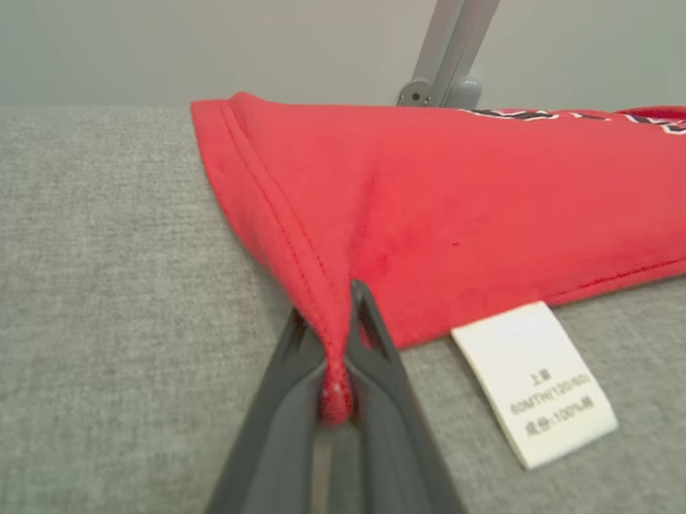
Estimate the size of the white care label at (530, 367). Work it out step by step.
Real span ≈ 3.4 cm
Opposite edges: (501, 313), (574, 450)
Span in pixels = √((574 − 501)² + (450 − 313)²) = 155 px
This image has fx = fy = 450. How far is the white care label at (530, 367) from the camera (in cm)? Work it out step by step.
Depth = focal length × real span / span in pixels = 450 × 3.4 / 155 = 9.9 cm
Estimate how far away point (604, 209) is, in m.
0.139
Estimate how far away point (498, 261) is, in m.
0.121
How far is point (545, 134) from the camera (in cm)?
16.6
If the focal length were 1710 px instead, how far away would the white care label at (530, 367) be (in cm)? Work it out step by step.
Depth = focal length × real span / span in pixels = 1710 × 3.4 / 155 = 37.5 cm
